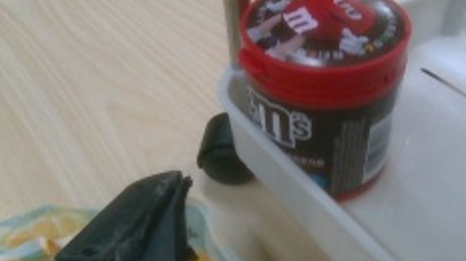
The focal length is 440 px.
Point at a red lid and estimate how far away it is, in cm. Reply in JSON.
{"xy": [324, 31], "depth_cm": 15.7}
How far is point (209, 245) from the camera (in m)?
0.19
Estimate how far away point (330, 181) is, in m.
0.18
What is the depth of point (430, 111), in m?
0.25
